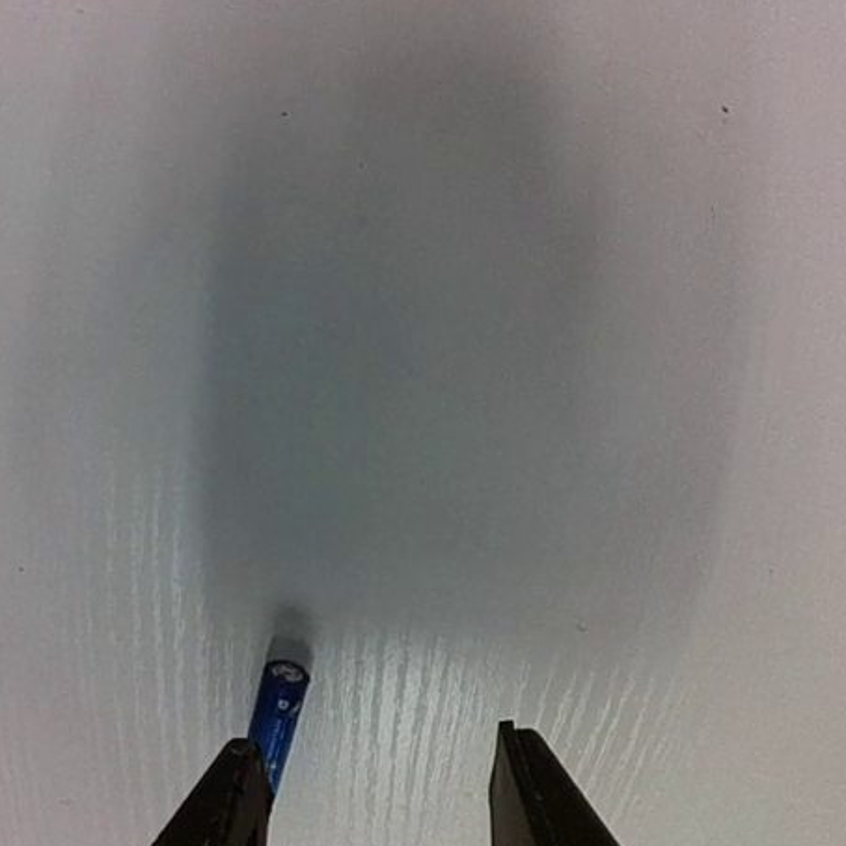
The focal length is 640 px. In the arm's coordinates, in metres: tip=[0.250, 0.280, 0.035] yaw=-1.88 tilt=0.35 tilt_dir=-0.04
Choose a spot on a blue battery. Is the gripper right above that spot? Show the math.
Blue battery: pixel (287, 681)
Where the gripper would land: (397, 663)
Gap right in the picture ≈ -0.022 m
Gap up in the picture ≈ -0.003 m
Picture right, in the arm's axes = (cos(yaw), sin(yaw)) = (cos(-1.88), sin(-1.88)) = (-0.304, -0.953)
Picture up, in the arm's axes = (-sin(yaw), cos(yaw)) = (0.953, -0.304)
Move = gap right × picture right + gap up × picture up = -0.022 × (-0.304, -0.953) + (-0.003) × (0.953, -0.304) = (0.004, 0.022) m
Goal = tip + move = (0.250, 0.280) + (0.004, 0.022) = (0.254, 0.302) m
Length of the move = √(0.004² + 0.022²) = 0.022 m
Lined up (within 0.02 m)? 0.022 ≥ 0.02, so no
